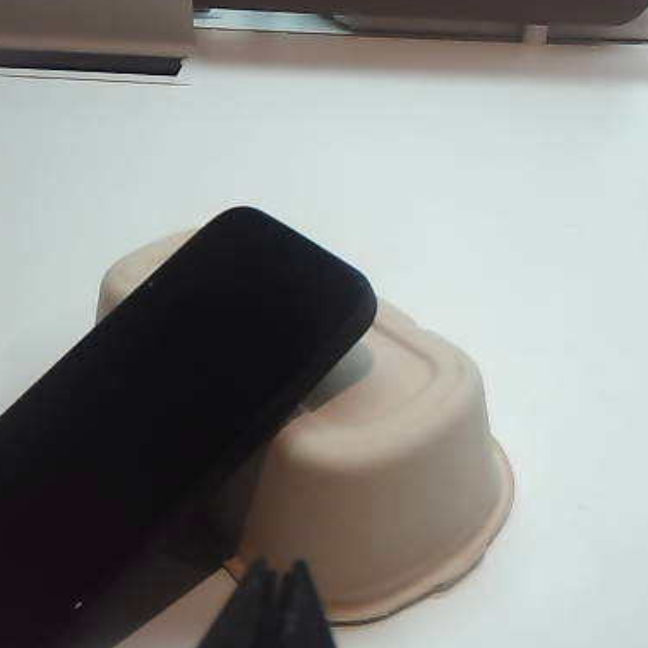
The phone lies roughly 151 millimeters from the fingertips.
To grasp the dish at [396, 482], the jaws have to slide right.
The dish is at a depth of 233 millimeters.
